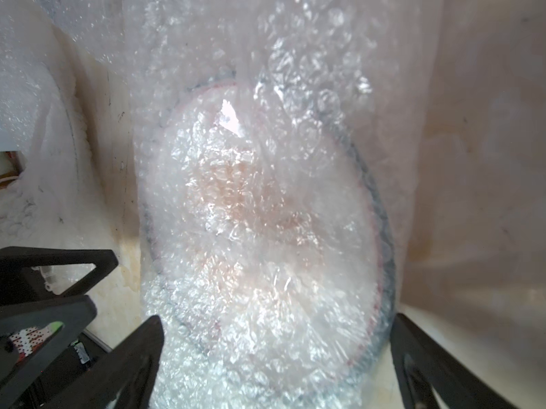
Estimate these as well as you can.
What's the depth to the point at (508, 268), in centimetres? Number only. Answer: 8.6
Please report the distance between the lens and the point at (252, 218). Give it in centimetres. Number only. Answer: 12.1
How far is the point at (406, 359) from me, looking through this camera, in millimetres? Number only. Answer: 82
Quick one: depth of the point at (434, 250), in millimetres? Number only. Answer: 98
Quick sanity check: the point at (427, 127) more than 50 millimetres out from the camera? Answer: Yes
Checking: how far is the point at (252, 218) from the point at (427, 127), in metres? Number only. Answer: 0.086
